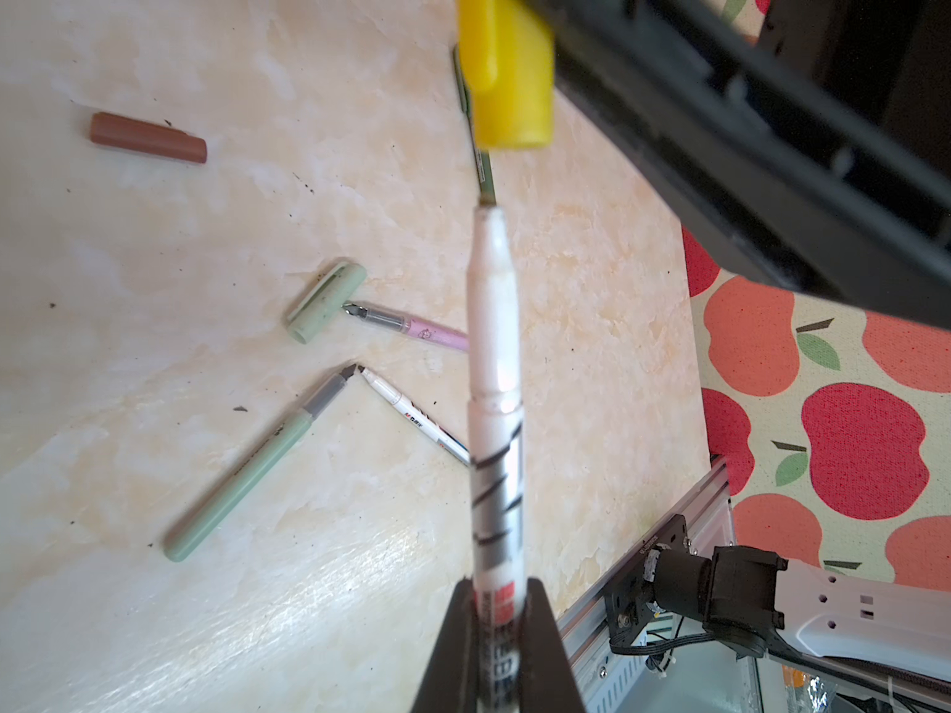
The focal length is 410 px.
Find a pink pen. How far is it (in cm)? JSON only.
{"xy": [399, 322], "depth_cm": 27.7}
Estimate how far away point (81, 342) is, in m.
0.176
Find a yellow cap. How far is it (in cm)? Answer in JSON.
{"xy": [506, 39], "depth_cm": 4.9}
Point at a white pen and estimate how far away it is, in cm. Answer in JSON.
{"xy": [494, 314], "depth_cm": 6.8}
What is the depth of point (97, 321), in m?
0.180
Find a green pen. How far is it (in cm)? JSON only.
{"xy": [202, 522], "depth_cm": 19.7}
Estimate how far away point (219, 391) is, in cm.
20.9
